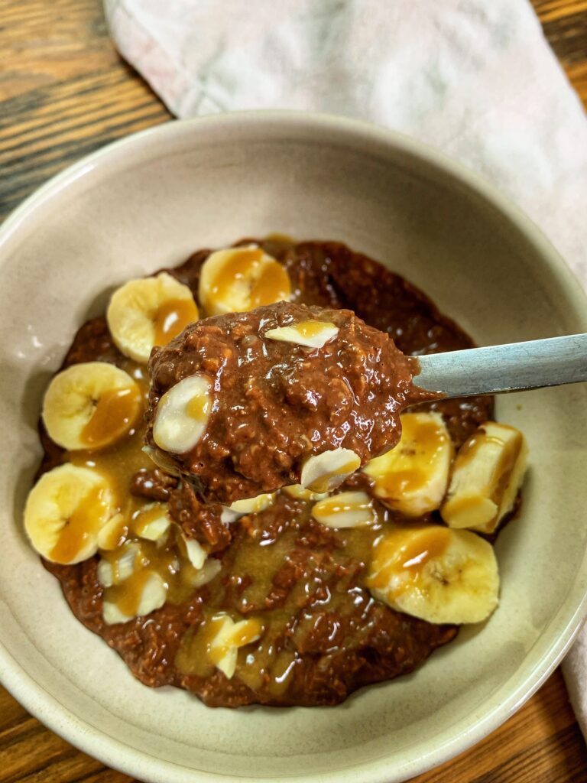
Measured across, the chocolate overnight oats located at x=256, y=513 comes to 14.0 centimeters.
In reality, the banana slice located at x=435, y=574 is 2.8 centimeters wide.
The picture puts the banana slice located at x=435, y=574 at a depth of 29.8 centimeters.
